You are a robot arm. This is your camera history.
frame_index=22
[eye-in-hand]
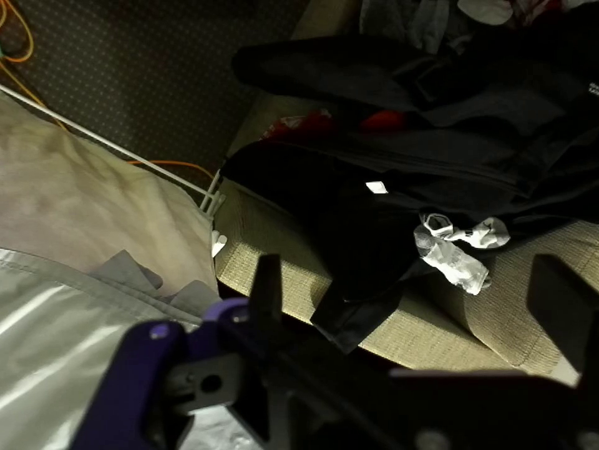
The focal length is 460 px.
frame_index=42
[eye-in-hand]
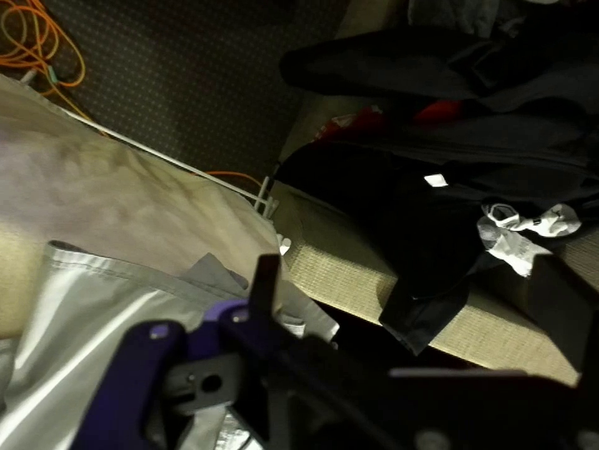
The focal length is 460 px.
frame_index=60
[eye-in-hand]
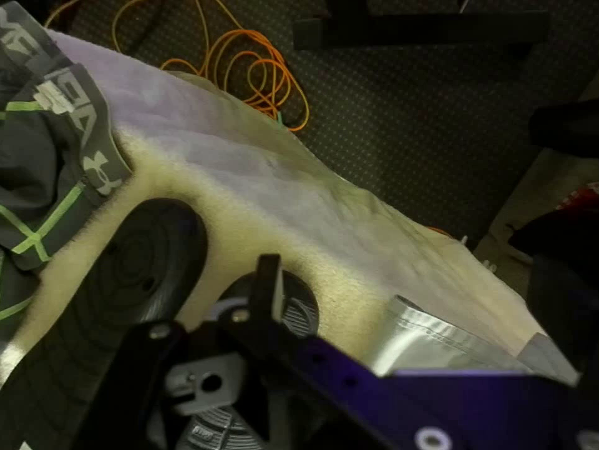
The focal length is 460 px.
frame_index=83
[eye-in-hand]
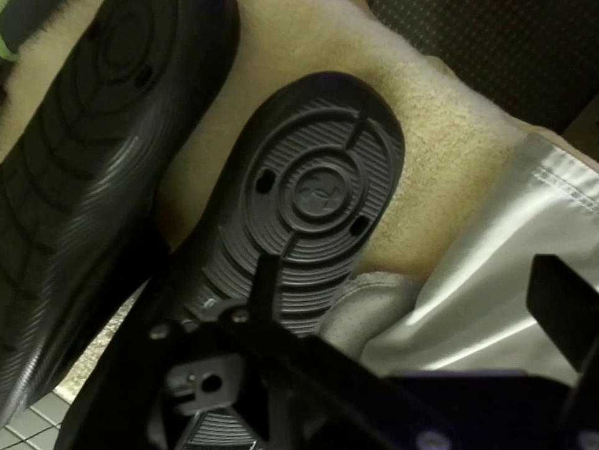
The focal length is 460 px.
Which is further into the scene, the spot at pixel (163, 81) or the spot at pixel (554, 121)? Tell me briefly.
The spot at pixel (554, 121), by depth.
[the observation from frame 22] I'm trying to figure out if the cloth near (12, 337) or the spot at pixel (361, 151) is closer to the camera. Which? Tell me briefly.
Looks like the cloth near (12, 337).
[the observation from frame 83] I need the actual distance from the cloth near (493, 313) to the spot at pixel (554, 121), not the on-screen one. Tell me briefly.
Roughly 111.4 centimeters.
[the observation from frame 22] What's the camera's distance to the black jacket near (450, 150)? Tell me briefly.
About 84.4 centimeters from the camera.
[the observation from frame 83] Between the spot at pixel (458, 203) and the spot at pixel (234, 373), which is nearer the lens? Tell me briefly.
The spot at pixel (234, 373).
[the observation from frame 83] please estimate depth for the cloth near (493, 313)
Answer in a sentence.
The cloth near (493, 313) sits about 23.2 centimeters away.
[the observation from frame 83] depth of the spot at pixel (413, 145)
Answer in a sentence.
I'd say 25.2 centimeters.
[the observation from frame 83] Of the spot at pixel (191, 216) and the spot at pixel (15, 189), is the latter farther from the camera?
no
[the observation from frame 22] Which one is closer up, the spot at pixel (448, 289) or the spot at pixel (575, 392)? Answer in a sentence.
The spot at pixel (575, 392) is the nearer one.
